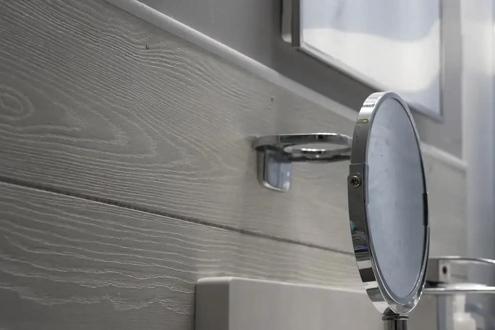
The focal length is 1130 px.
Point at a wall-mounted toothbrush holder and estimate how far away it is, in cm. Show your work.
Pixel: (291, 153)
Edges: (258, 166), (352, 140)
Apparent size = sqrt((352 - 258)^2 + (166 - 140)^2) = 98 px
Physical size: about 8.6 cm
Depth = focal length * physical size / apparent size = 1130 * 8.6 / 98 = 99.2 cm
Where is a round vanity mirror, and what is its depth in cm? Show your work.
Pixel: (388, 204)
Edges: (382, 94), (395, 313)
Apparent size = sqrt((395 - 382)^2 + (313 - 94)^2) = 219 px
Physical size: about 17.0 cm
Depth = focal length * physical size / apparent size = 1130 * 17.0 / 219 = 87.7 cm
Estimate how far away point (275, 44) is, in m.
1.05
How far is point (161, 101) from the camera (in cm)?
87.8
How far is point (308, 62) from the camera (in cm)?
110.9
